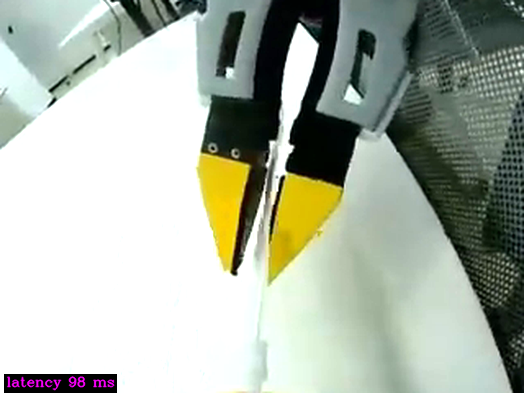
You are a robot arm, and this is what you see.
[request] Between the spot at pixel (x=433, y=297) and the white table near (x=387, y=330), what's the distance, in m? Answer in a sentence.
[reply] The estimated distance from the white table near (x=387, y=330) to the spot at pixel (x=433, y=297) is 0.029 meters.
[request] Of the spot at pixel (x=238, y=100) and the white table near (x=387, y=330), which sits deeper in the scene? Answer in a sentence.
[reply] Of the spot at pixel (x=238, y=100) and the white table near (x=387, y=330), the more remote from the camera is the white table near (x=387, y=330).
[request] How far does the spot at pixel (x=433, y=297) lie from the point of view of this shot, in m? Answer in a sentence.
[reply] Along the camera's viewing axis, the spot at pixel (x=433, y=297) is 0.157 meters out.
